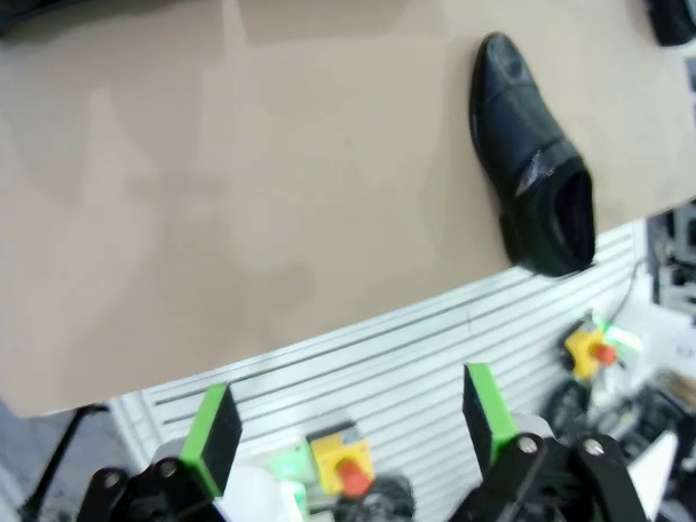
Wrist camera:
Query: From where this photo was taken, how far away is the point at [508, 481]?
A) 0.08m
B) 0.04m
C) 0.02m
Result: A
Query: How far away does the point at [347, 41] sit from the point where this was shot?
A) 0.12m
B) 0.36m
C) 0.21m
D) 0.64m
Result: B
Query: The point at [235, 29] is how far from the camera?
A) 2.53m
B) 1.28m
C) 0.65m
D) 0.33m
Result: D
